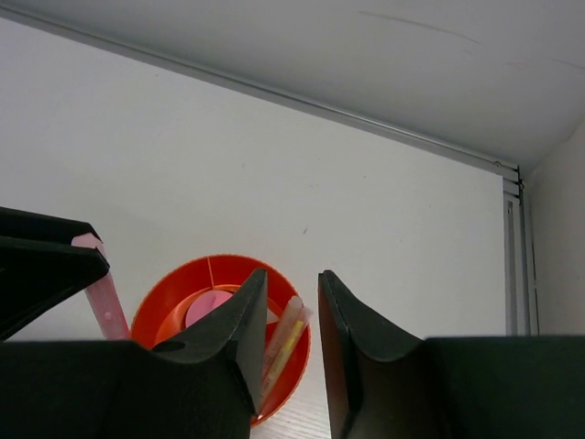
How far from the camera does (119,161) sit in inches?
19.58

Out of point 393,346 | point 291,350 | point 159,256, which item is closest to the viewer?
point 393,346

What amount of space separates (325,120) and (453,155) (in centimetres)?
22.2

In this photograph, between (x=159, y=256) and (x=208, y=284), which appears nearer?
(x=208, y=284)

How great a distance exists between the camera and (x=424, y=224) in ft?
1.641

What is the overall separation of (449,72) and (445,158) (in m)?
0.128

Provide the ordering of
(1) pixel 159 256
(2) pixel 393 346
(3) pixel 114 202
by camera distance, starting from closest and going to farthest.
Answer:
1. (2) pixel 393 346
2. (1) pixel 159 256
3. (3) pixel 114 202

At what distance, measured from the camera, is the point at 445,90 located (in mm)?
562

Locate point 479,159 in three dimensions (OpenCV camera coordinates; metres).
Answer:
(0.317, -0.101, 0.604)

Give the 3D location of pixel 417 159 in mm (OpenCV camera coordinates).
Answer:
(197, -94, 564)

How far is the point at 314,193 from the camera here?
19.93 inches

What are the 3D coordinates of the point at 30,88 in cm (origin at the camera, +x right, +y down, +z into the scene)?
(-39.7, -19.9, 55.2)

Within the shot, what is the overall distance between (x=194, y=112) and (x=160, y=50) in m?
0.186

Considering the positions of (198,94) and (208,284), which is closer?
(208,284)

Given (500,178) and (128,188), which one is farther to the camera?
(500,178)

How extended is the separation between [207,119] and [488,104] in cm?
43.8

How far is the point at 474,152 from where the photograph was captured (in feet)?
2.002

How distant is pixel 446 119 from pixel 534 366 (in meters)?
0.639

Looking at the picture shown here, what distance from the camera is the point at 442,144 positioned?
611 mm

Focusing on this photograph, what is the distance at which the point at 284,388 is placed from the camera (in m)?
0.305

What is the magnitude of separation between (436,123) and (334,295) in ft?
1.903

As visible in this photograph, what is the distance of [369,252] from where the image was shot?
46.6cm

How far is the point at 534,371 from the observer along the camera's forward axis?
0.102ft
